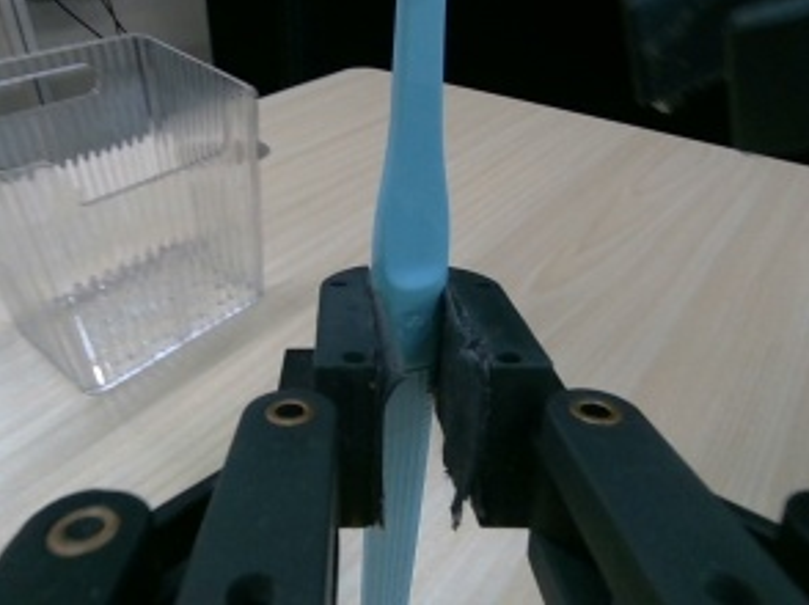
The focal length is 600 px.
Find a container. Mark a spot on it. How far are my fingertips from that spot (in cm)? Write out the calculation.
Where the fingertips would meet: at (412, 309), depth ≈ 11.2 cm
Container: at (89, 138), depth ≈ 28.4 cm
Ahead = object depth - fingertip depth = 28.4 - 11.2 = 17.2 cm
Right of the fingertips ≈ -13.8 cm
Down from the fingertips ≈ -7.1 cm
Total distance = √(ahead² + right² + down²) = √(17.2² + (-13.8)² + (-7.1)²) = 23.2 cm
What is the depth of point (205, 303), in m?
0.267
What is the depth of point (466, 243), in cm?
34.6
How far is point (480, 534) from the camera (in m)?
0.193
